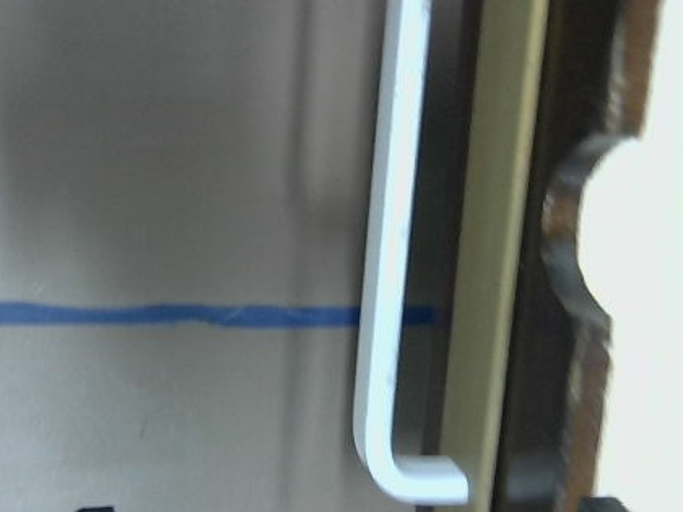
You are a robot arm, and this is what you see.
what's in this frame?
A close-up of a white bar handle in front of a grey panel with a strip of blue tape across it, next to a yellowish vertical strip and a dark brown edge with a curved notch.
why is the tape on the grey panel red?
It isn't red, the tape is blue.
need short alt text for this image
Blurry wrist-camera close-up of a white handle against a grey panel marked with a coloured line.
is the white handle at pixel (400, 181) nearer to camera compared to the point at (218, 229)
True or false?
true
